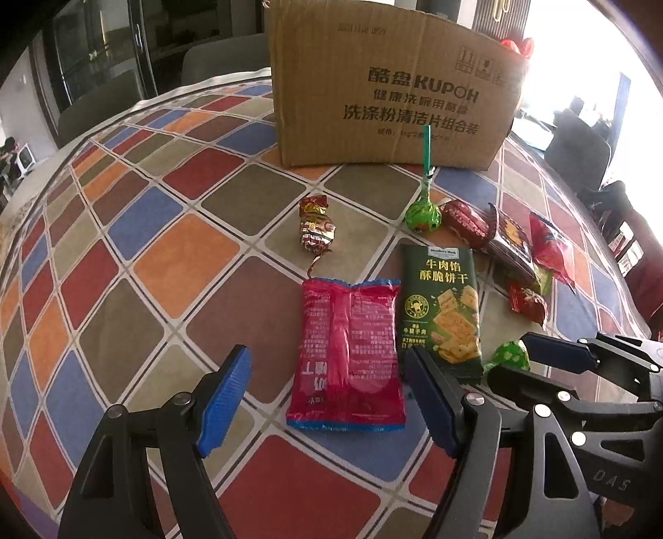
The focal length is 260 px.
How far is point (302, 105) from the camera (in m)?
0.15
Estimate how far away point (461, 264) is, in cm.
13.9
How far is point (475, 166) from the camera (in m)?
0.22
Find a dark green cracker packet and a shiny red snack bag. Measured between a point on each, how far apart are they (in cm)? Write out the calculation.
Dark green cracker packet: at (440, 298), depth ≈ 13.1 cm
Shiny red snack bag: at (346, 386), depth ≈ 10.8 cm
Offset in the image plane ≈ 6.6 cm
Depth offset = 13.1 - 10.8 = 2.3 cm
Distance = √(offset in the image plane² + depth offset²) = √(6.6² + 2.3²) = 7.0 cm
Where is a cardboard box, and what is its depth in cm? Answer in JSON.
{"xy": [360, 74], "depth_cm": 13.3}
